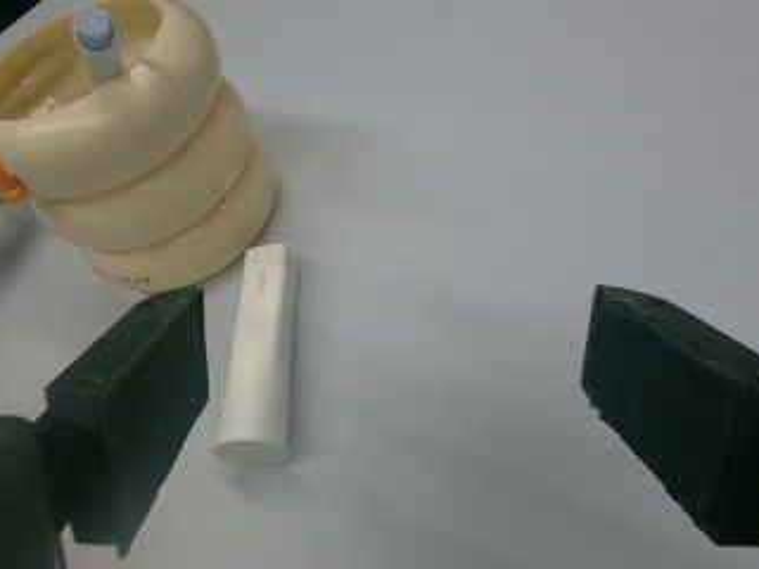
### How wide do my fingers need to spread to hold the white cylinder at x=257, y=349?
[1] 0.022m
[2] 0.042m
[1]

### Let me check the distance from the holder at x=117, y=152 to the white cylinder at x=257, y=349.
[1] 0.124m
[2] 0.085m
[2]

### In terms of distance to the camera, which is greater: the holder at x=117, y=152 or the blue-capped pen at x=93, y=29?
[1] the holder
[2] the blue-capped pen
[1]

